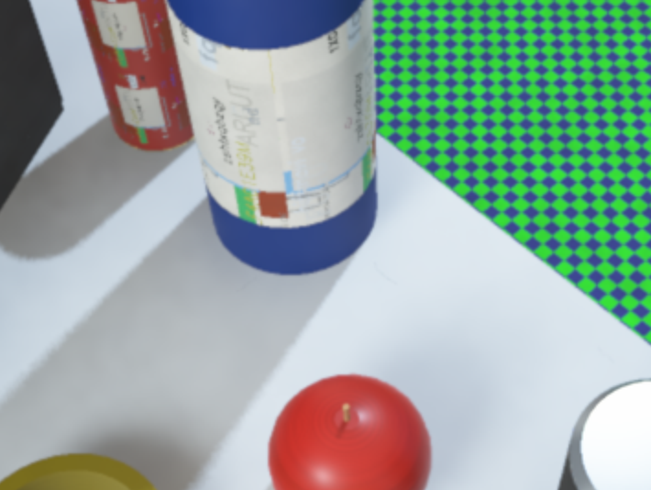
Input: Work out how far the can at (127, 19) is from the camera's viewpoint.
Output: around 0.597 m
Input: Tell me the distance from the camera to point (633, 419).
Output: around 0.425 m
Input: What's the range from the camera to point (219, 232)?
Output: around 0.631 m
Input: How much more remote from the camera is point (331, 224) than point (314, 43)?
Output: around 0.095 m
